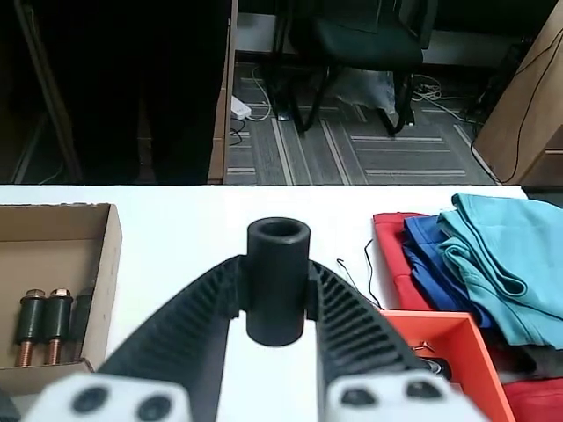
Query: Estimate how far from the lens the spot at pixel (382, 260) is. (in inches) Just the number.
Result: 17.2
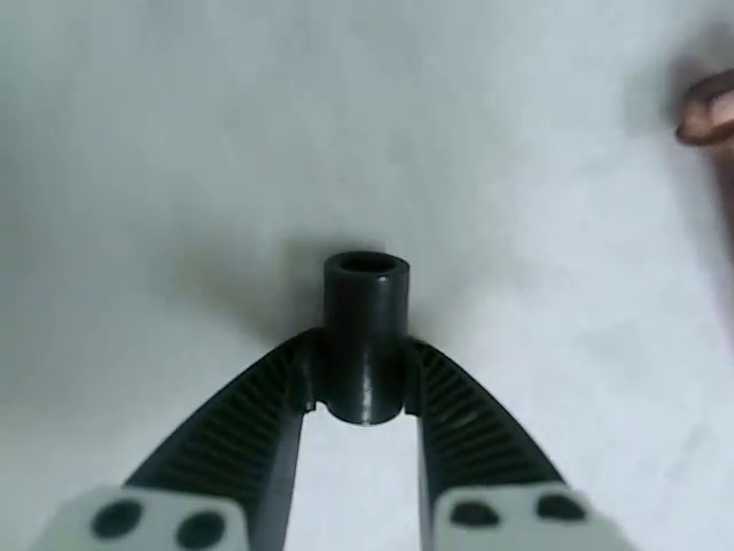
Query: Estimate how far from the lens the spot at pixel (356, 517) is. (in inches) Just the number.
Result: 5.5
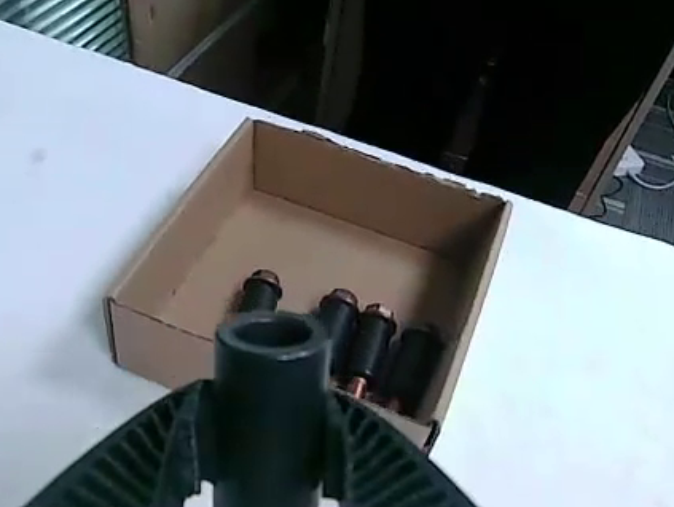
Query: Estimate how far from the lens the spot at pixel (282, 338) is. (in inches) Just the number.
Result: 5.5
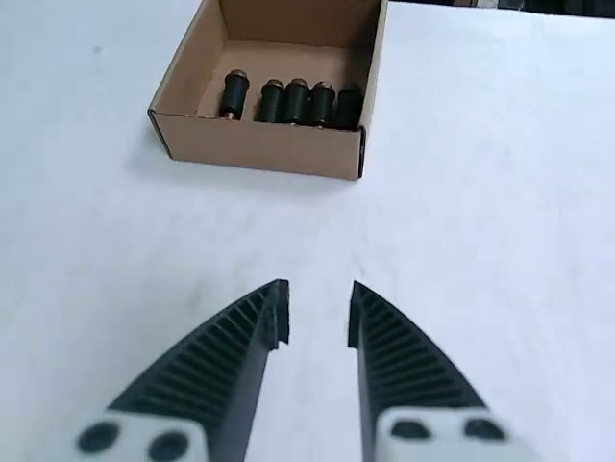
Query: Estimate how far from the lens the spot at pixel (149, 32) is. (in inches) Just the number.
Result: 16.9
